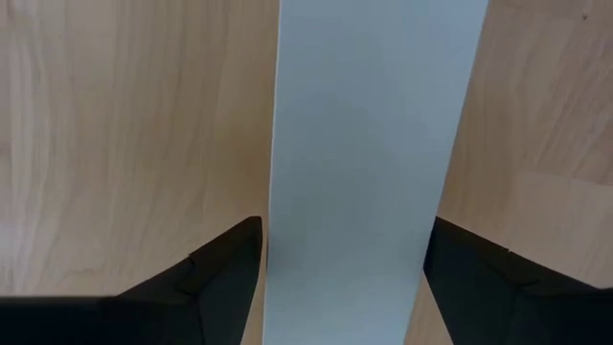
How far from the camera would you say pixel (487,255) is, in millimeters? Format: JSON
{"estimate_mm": 72}
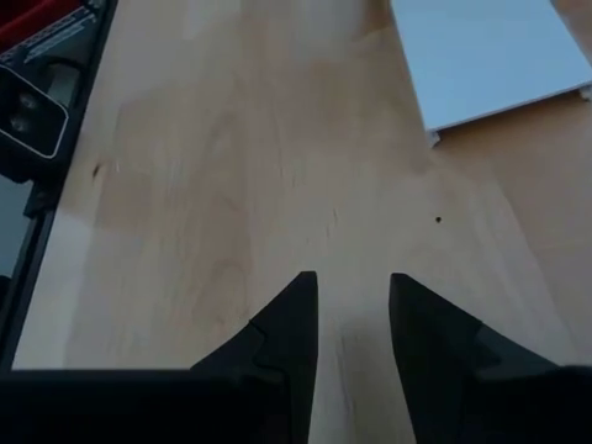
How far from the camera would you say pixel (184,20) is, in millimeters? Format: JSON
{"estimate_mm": 272}
